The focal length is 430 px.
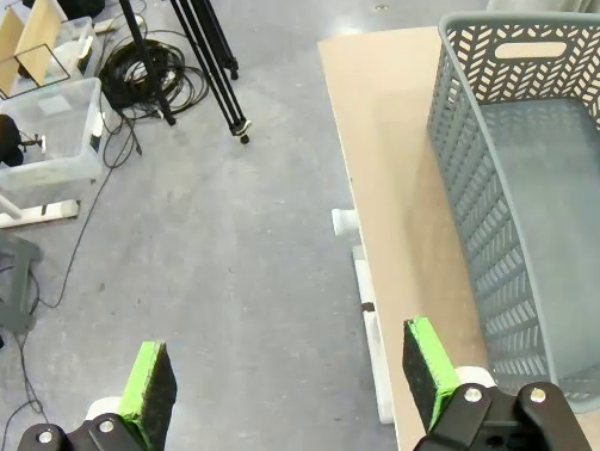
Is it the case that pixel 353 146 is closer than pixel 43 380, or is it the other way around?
pixel 353 146

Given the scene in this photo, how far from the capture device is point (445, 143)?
36.2cm

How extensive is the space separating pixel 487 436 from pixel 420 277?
27.5 centimetres

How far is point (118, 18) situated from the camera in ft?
5.922

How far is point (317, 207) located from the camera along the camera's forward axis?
135.4 cm

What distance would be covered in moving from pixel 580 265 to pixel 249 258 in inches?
41.48

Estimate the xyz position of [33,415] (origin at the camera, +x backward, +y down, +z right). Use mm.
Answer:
(-1162, 651, -891)

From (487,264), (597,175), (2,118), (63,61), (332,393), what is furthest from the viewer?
(63,61)

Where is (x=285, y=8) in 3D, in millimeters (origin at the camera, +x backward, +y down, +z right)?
(-1697, -928, -59)

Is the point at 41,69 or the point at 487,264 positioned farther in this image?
the point at 41,69

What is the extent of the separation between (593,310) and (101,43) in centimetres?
208.1

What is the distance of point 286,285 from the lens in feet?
4.164

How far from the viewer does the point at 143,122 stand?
5.065 ft

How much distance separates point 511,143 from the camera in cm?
39.5

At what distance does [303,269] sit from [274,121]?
54.4 cm

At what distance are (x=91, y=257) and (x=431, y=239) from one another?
129.3 cm

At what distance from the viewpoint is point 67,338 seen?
126.0 cm

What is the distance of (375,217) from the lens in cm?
38.4

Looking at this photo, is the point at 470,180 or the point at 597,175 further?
the point at 597,175

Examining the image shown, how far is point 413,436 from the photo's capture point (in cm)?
31.3

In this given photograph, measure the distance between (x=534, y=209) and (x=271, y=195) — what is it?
1064 mm

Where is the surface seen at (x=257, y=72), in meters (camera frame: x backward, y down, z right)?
(-1.576, -0.585, -0.164)

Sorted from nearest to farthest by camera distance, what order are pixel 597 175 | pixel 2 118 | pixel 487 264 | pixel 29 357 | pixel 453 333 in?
pixel 487 264 → pixel 453 333 → pixel 597 175 → pixel 29 357 → pixel 2 118
